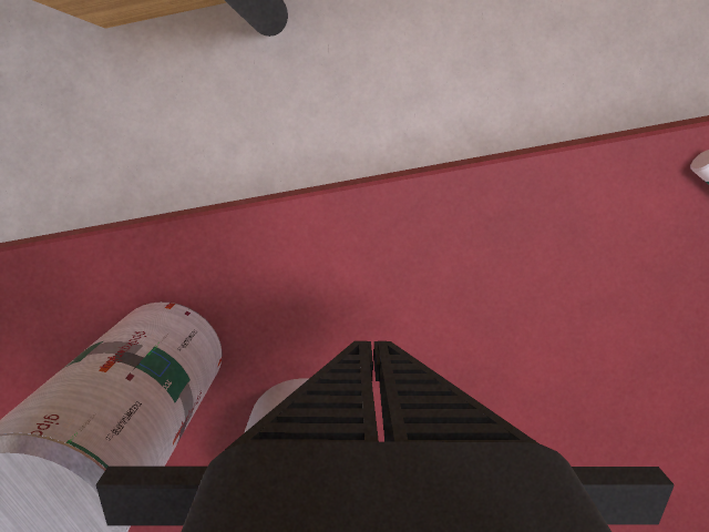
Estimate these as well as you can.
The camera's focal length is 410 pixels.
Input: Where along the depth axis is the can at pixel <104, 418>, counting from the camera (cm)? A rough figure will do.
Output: I'd estimate 16 cm.
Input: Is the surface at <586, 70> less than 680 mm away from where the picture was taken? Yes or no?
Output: no
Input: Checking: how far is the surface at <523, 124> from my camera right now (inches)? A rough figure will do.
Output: Estimated at 40 in.
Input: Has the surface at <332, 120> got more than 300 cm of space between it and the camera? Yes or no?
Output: no
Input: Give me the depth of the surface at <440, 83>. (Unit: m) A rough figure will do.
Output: About 0.99 m.
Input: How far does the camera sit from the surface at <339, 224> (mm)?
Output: It's about 238 mm away.
